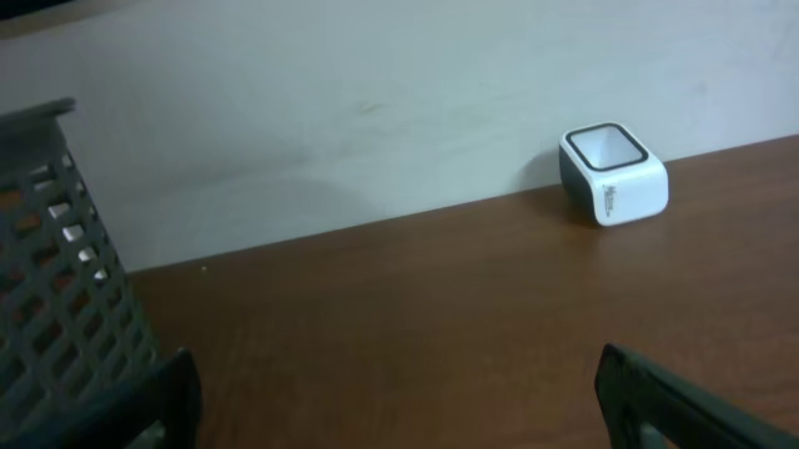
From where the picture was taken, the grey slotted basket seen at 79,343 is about 30.4cm away.
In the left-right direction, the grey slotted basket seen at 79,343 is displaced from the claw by 24.4cm to the left.
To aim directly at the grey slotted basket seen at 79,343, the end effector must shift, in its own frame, down.
